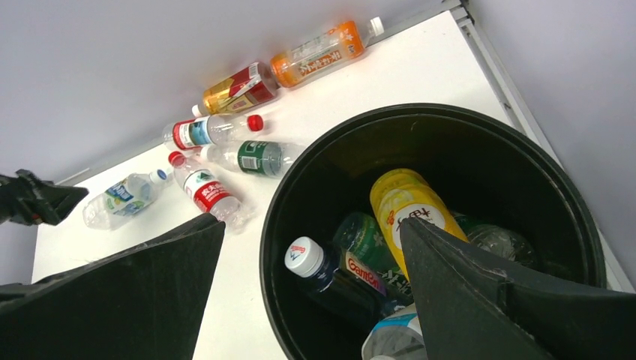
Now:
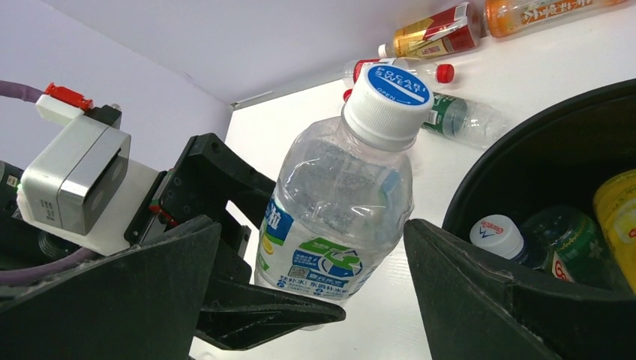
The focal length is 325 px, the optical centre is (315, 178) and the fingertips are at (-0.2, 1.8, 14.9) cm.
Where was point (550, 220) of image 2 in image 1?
[349, 227]
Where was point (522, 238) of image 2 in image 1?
[322, 251]
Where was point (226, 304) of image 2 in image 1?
out of view
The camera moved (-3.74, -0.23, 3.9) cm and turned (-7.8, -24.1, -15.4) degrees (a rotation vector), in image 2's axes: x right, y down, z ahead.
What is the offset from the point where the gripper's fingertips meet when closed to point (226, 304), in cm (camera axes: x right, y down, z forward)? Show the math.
In image 1: out of view, so can't triangulate
Estimated depth ≈ 17.2 cm
Right of the camera = (x − centre x) × depth / focal length = (226 − 315) × 17.2 / 325 = -4.7 cm
Down from the camera = (y − centre y) × depth / focal length = (304 − 178) × 17.2 / 325 = 6.7 cm
From the fingertips = (right, down, depth) − fingertips = (-4.7, 6.7, 17.2) − (-0.2, 1.8, 14.9) = (-4.5, 4.9, 2.3) cm
If I closed now, would that point be between the fingertips? no
